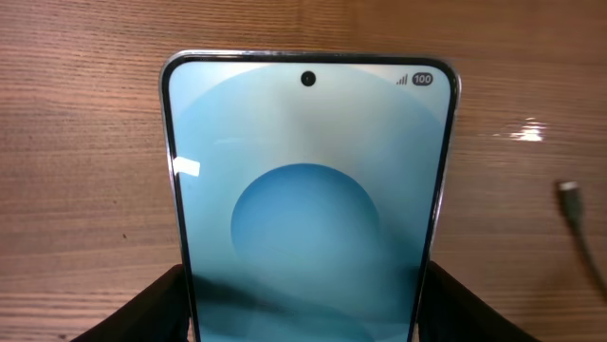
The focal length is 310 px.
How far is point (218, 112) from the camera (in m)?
0.079
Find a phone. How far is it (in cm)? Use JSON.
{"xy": [308, 133], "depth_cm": 8.1}
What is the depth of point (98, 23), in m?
0.187
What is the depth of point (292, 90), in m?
0.077
